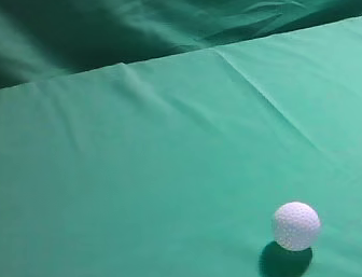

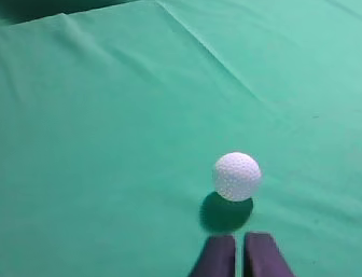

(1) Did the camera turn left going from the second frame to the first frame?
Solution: Yes
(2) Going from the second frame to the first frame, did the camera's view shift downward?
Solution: No
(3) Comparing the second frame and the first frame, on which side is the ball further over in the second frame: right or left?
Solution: Left
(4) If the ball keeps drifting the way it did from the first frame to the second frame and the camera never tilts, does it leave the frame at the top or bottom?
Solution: Top
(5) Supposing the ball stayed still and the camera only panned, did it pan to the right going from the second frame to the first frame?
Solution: No
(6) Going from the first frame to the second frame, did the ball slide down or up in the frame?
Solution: Up
